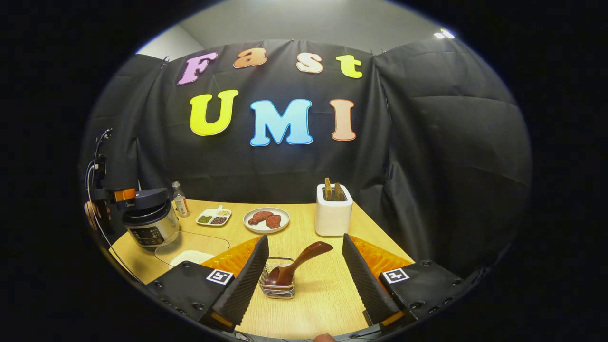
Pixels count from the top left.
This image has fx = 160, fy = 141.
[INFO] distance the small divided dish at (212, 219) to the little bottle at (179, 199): 0.211 m.
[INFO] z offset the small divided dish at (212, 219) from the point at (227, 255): 0.481 m.
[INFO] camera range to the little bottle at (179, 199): 0.532 m.
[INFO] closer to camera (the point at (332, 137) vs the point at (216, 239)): The point at (216, 239).
